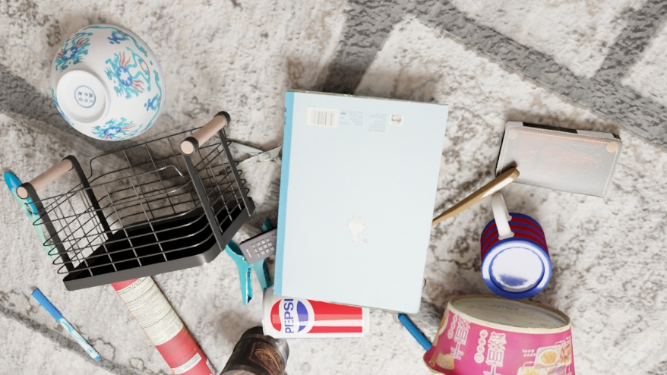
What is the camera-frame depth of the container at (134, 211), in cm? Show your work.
Edge pixels: (41, 237), (244, 180)
True size across the view ~ 24.9 cm
Size in the image = sqrt((244 - 41)**2 + (237 - 180)**2) = 211 px
Focal length ~ 700 px
Distance = focal length * true size / size in the image = 700 * 24.9 / 211 = 82.6 cm
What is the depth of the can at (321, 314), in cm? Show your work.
Edge pixels: (263, 308), (367, 332)
True size across the view ~ 13.7 cm
Size in the image = sqrt((367 - 263)**2 + (332 - 308)**2) = 107 px
Distance = focal length * true size / size in the image = 700 * 13.7 / 107 = 89.6 cm
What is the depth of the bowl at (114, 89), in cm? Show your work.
Edge pixels: (107, 24), (107, 141)
True size across the view ~ 14.0 cm
Size in the image = 141 - 24 = 117 px
Distance = focal length * true size / size in the image = 700 * 14.0 / 117 = 83.8 cm
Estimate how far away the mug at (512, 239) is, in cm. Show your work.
Edge pixels: (500, 192), (500, 296)
True size across the view ~ 11.9 cm
Size in the image = 296 - 192 = 104 px
Distance = focal length * true size / size in the image = 700 * 11.9 / 104 = 80.1 cm
